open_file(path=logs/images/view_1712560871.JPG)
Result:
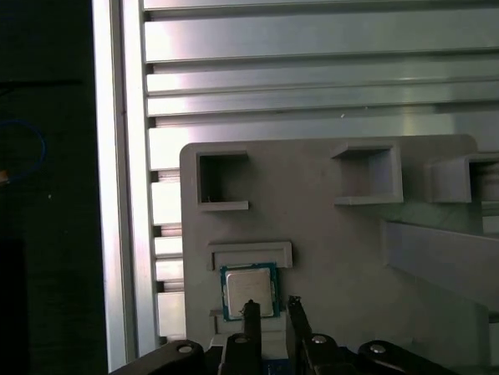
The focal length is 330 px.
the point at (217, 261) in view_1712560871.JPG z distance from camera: 22.5 centimetres.
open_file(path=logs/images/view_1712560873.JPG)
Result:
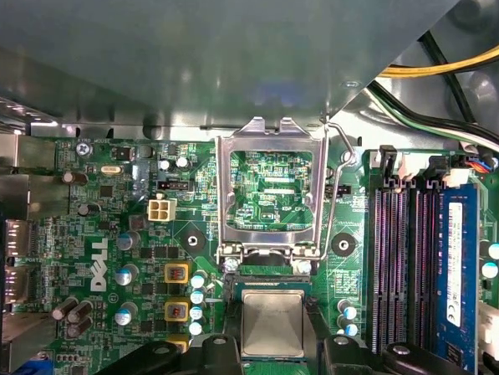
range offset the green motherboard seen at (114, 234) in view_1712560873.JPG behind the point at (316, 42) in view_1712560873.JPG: 9.4 centimetres.
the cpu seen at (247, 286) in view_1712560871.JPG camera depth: 21.9 centimetres.
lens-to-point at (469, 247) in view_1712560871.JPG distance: 14.4 centimetres.
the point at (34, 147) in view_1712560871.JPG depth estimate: 109.6 centimetres.
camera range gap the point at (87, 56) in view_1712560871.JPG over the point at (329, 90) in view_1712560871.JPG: 86.3 centimetres.
